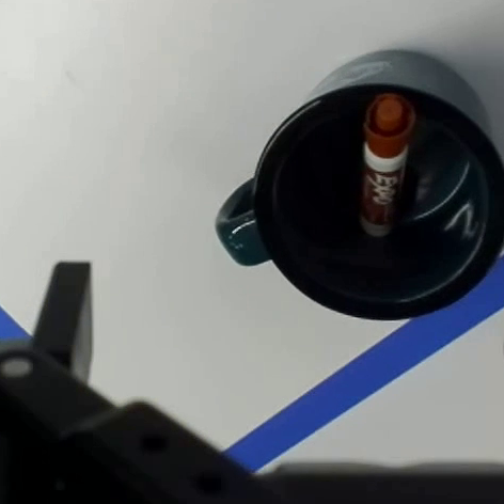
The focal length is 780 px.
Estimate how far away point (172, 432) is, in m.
0.09
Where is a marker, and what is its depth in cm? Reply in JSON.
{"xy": [388, 123], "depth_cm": 29.3}
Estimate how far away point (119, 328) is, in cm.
50.9
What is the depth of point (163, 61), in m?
0.43
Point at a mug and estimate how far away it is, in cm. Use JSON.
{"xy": [383, 278], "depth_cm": 35.5}
